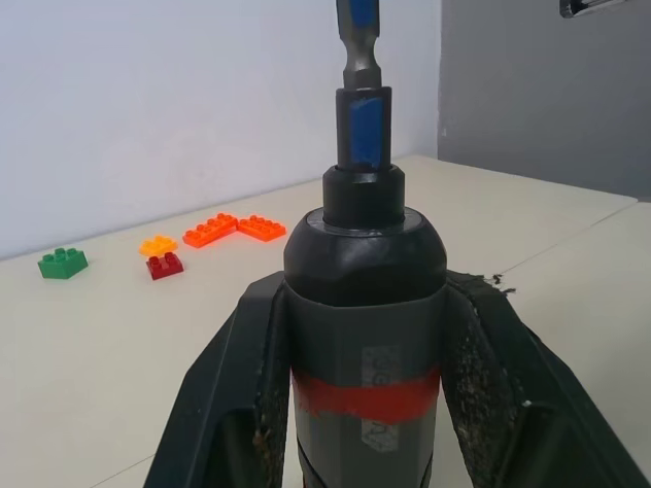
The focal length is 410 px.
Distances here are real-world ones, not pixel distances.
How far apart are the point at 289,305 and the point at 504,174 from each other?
67.1 centimetres

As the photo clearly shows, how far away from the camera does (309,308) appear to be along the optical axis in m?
0.078

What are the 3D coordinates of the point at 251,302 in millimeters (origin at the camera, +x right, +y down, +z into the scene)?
(-14, 11, 80)

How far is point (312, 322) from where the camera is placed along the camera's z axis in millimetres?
79

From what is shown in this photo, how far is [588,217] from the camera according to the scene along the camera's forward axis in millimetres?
480

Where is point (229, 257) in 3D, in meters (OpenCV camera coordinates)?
(-0.107, 0.016, 0.453)

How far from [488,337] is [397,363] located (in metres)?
0.020

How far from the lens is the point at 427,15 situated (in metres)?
0.753

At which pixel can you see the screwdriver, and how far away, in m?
(363, 307), 0.074 m

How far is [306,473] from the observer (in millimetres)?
98

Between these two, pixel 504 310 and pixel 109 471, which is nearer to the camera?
pixel 504 310

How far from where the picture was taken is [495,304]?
0.074 meters

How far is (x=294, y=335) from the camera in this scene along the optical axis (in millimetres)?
84

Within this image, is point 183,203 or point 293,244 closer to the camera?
point 293,244

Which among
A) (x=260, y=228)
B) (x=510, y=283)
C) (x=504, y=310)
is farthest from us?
(x=260, y=228)

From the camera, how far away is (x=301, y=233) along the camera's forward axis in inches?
3.21

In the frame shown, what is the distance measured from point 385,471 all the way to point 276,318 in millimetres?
43

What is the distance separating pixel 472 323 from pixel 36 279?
497 millimetres
